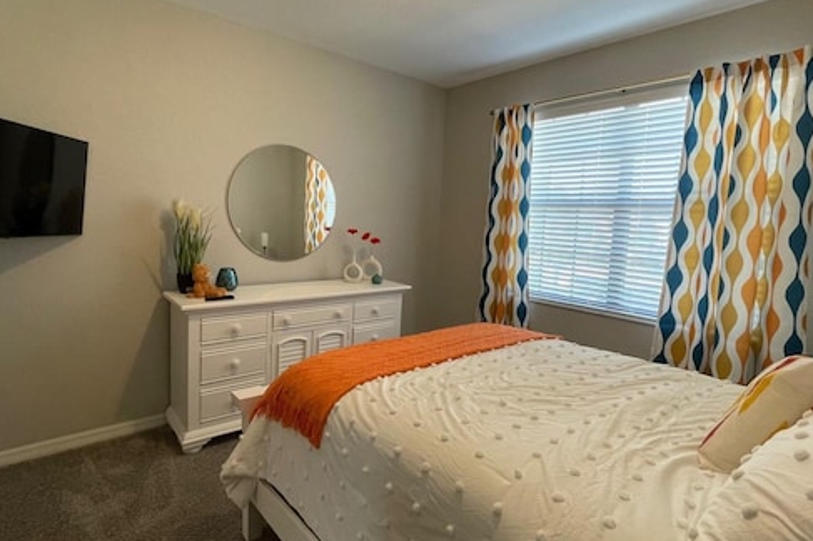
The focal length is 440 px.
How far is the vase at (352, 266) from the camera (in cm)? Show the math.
Endpoints: (353, 249), (353, 281)
True size ~ 24.6 cm
Size in pixels = 281 - 249 = 32 px
Distance from the camera = focal length * true size / size in pixels = 440 * 24.6 / 32 = 338.2 cm
